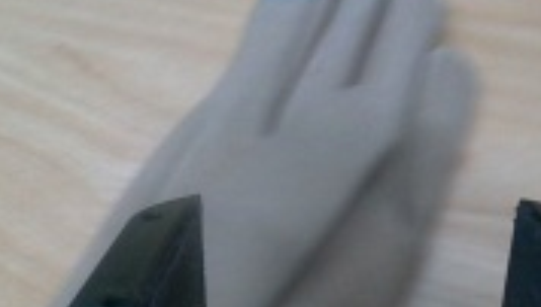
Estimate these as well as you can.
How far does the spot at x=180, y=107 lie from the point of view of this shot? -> approx. 20.6 centimeters
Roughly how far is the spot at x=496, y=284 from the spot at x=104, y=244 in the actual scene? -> approx. 10.3 centimeters
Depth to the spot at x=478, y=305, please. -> approx. 15.4 centimeters
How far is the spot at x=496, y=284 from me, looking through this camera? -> approx. 15.6 centimeters
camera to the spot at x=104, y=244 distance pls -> approx. 17.9 centimeters
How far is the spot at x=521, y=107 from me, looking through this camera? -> approx. 18.3 centimeters
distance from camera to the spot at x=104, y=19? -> approx. 23.5 centimeters
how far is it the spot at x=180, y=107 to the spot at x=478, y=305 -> approx. 10.6 centimeters
